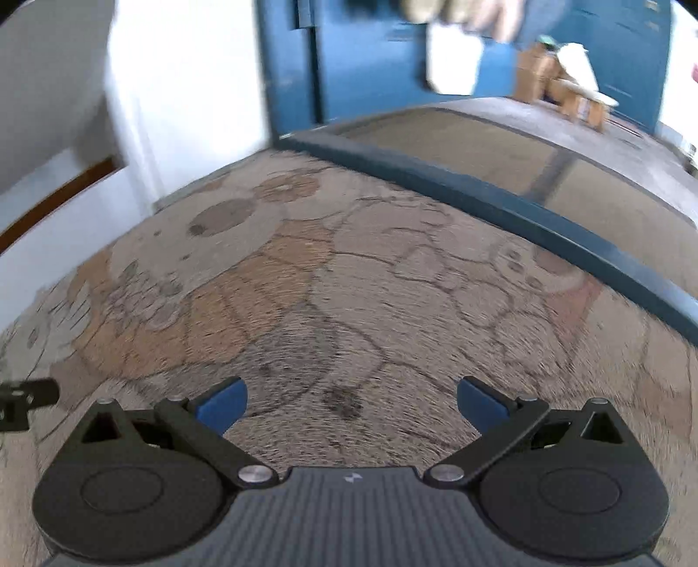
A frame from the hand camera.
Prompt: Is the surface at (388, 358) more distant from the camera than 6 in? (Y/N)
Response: Y

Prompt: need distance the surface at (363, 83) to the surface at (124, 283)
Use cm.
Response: 53.6 cm

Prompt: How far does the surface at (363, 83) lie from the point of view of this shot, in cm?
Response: 52.6 cm

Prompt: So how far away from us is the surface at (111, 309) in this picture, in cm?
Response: 25.2 cm

